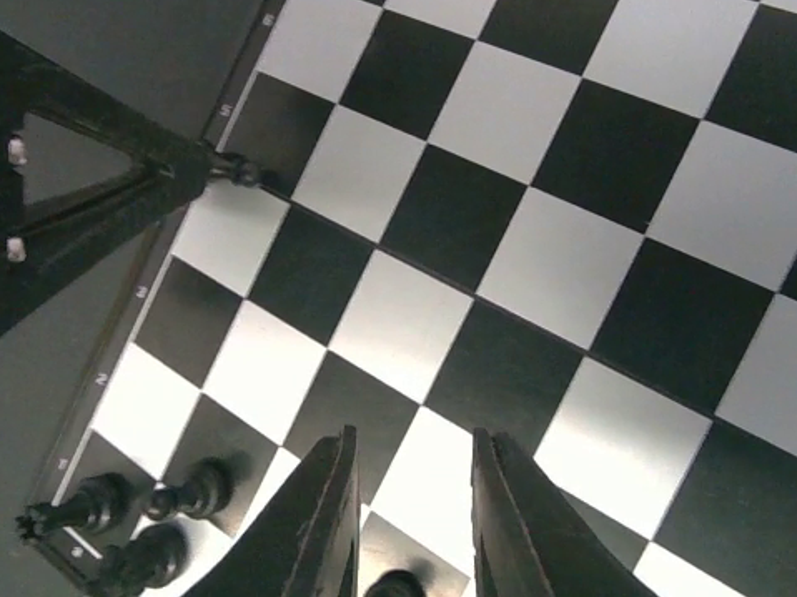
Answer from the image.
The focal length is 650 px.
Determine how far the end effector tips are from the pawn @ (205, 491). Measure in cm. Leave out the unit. 11.6
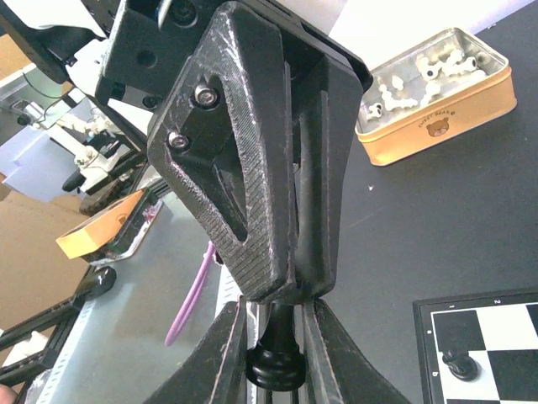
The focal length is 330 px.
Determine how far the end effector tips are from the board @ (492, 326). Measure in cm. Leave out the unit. 22.5
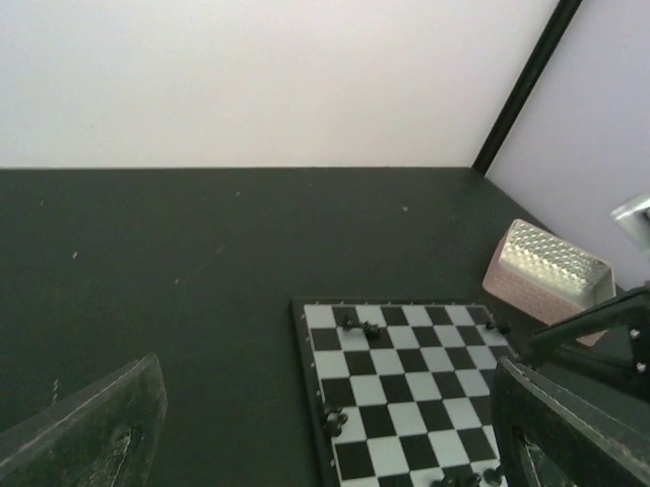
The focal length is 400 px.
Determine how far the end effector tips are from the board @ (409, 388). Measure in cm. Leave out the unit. 34.5
